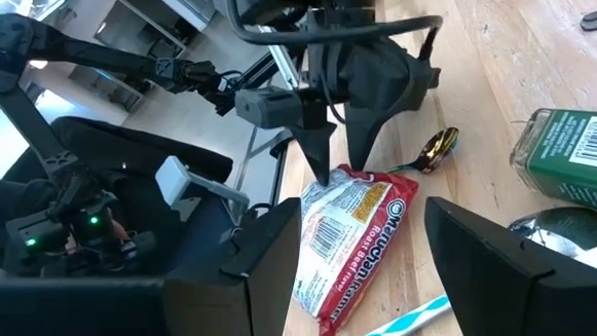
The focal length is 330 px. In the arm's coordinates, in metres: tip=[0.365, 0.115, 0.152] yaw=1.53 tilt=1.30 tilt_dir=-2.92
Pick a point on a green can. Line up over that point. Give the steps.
Green can: at (588, 151)
Going straight down, the gripper lands at: (531, 330)
Gap right in the picture ~ 0.072 m
Gap up in the picture ~ 0.056 m
Picture right, in the arm's axes = (cos(yaw), sin(yaw)) = (cos(1.53), sin(1.53)) = (0.041, 0.999)
Picture up, in the arm's axes = (-sin(yaw), cos(yaw)) = (-0.999, 0.041)
Move = gap right * picture right + gap up * picture up = 0.072 * (0.041, 0.999) + 0.056 * (-0.999, 0.041) = (-0.053, 0.074) m
New position = tip + move = (0.365, 0.115) + (-0.053, 0.074) = (0.312, 0.189) m
Distance to move = sqrt((-0.053)**2 + 0.074**2) = 0.091 m
Lined up before the move (within 0.02 m)? 0.091 >= 0.02, so no
